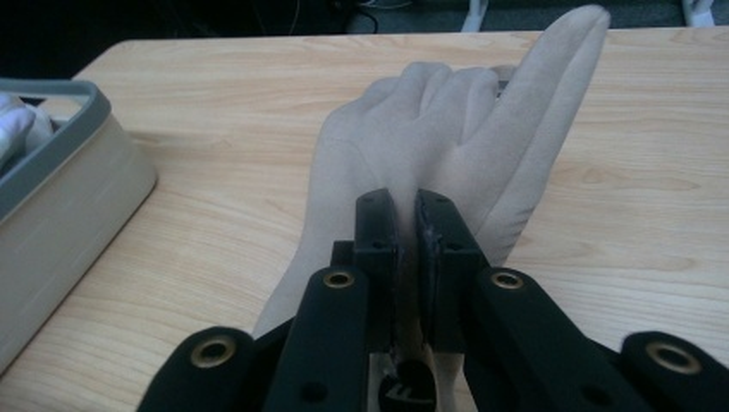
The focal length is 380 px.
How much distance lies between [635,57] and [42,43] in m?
1.248

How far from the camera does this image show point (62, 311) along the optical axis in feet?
0.855

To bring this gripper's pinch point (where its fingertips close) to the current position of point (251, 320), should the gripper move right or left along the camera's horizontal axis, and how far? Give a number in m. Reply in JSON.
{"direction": "left", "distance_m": 0.078}

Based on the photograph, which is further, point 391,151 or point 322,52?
point 322,52

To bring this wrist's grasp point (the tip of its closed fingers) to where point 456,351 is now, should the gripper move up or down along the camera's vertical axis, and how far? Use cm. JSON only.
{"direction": "down", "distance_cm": 2.5}

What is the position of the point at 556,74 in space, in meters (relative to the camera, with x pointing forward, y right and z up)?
(0.123, 0.064, 0.043)

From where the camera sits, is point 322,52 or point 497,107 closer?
point 497,107

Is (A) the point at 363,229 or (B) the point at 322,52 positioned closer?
(A) the point at 363,229

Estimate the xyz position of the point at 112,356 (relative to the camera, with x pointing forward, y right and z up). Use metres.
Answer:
(0.232, -0.157, -0.095)

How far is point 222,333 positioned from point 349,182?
0.244 ft

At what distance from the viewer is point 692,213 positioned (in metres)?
0.220

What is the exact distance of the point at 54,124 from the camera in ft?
1.050

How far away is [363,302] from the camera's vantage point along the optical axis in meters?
0.064

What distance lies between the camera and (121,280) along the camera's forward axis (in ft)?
0.879

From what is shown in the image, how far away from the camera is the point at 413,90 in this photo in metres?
0.134

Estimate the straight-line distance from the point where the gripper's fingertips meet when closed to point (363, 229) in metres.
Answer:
0.030

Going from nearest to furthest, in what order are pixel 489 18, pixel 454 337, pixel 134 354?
pixel 454 337 < pixel 134 354 < pixel 489 18

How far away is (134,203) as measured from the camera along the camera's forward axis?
0.306 m

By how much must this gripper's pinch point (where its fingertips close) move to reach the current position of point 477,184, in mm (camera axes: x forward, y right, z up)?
(2, 26, 13)

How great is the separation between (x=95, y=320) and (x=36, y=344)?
3.9cm

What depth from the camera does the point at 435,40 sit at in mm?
391

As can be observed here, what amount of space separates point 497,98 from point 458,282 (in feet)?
0.261

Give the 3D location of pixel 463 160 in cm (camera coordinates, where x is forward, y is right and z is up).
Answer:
(11.5, 3.1, 1.4)

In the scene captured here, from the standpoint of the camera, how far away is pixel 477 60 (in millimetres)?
356

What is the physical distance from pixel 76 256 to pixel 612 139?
1.290 ft

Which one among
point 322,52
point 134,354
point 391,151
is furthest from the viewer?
point 322,52

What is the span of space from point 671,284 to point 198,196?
12.76 inches
